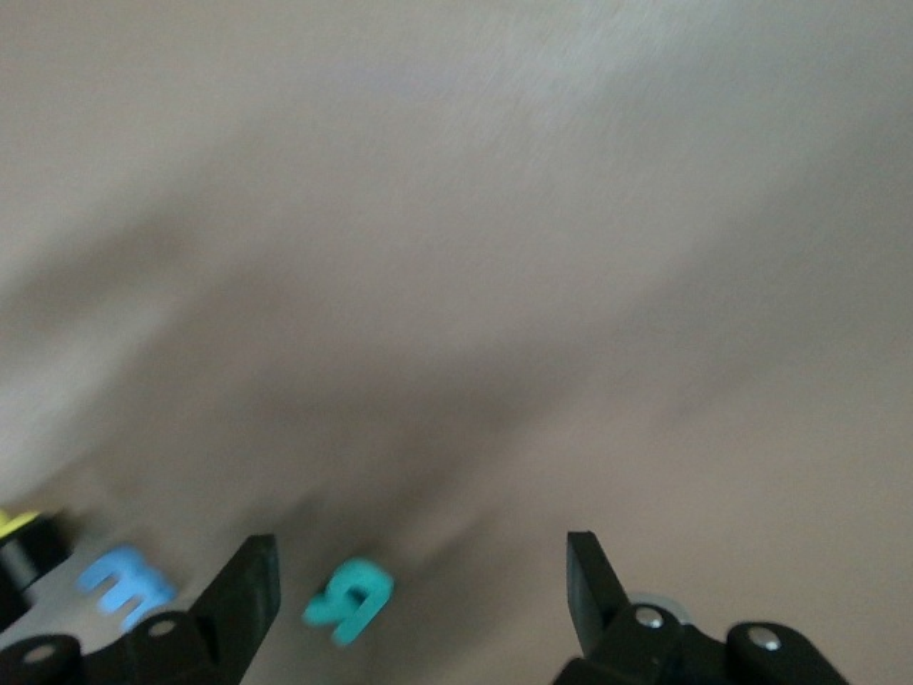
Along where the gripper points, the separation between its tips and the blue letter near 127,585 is 7.0cm.
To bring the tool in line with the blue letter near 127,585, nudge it left.
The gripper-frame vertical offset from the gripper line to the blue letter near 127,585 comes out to 5.4cm down.
